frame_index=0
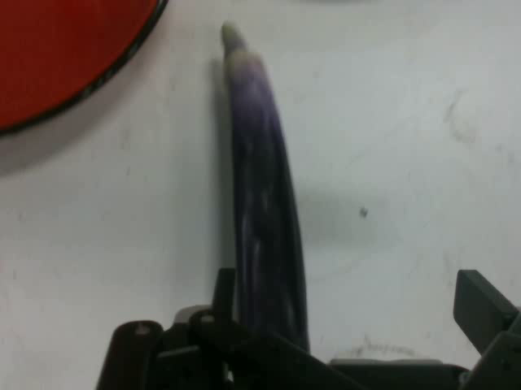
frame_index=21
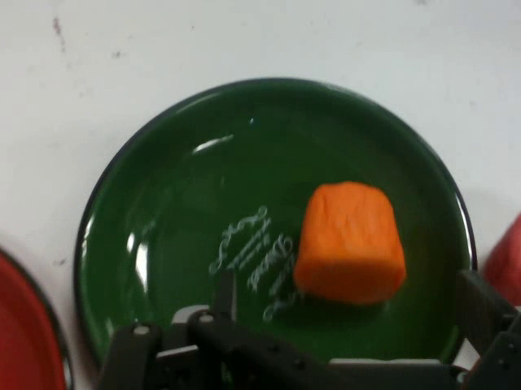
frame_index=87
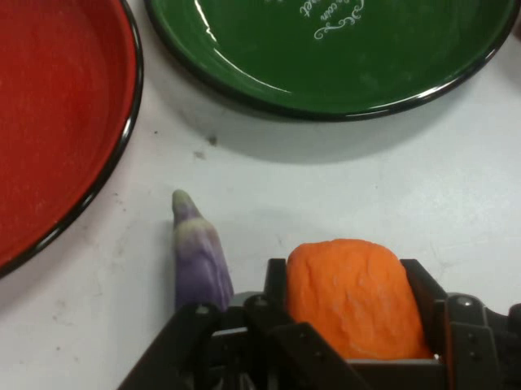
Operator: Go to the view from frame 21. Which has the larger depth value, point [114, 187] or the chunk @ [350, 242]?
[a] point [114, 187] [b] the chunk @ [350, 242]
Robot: a
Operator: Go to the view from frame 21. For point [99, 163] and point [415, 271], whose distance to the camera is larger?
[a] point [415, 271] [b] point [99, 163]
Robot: b
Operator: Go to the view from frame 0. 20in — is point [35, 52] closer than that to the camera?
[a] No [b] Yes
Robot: b
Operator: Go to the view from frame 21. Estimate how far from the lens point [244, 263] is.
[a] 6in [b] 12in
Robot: b
